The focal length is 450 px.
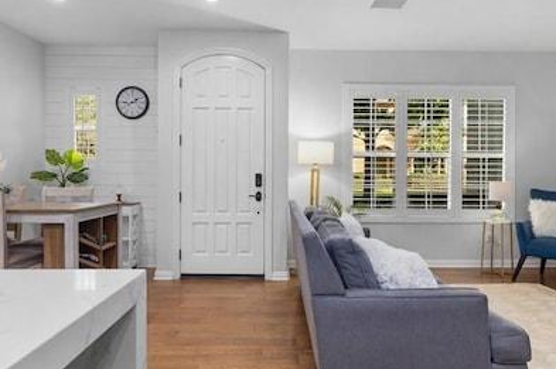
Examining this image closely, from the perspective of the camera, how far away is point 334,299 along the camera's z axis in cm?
208

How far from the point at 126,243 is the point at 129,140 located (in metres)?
1.31

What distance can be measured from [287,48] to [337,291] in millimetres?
3467

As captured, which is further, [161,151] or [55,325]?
[161,151]

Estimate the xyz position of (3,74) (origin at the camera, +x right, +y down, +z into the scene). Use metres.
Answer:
(-2.87, -1.16, 4.78)

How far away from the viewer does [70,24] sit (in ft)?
15.7

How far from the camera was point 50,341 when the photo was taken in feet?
2.00

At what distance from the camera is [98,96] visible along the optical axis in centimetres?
559

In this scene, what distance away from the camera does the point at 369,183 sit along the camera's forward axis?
566cm

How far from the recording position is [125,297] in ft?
2.88

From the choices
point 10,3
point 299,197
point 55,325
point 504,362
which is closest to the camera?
point 55,325

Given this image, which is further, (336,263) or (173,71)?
(173,71)

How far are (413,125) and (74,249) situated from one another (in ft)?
13.7

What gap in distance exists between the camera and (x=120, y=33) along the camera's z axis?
16.5 ft

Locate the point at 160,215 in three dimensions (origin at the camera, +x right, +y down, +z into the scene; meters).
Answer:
(-1.26, 0.33, 4.92)

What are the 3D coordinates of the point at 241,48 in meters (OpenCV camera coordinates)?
(-0.40, -1.48, 4.92)

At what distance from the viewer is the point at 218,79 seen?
16.2 ft

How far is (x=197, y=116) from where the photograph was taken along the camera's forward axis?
16.3 feet

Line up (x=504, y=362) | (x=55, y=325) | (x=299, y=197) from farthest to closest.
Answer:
(x=299, y=197) > (x=504, y=362) > (x=55, y=325)

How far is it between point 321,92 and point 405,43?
1127mm

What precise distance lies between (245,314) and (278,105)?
2275mm

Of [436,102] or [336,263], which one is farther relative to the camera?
[436,102]

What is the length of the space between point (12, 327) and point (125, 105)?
530cm
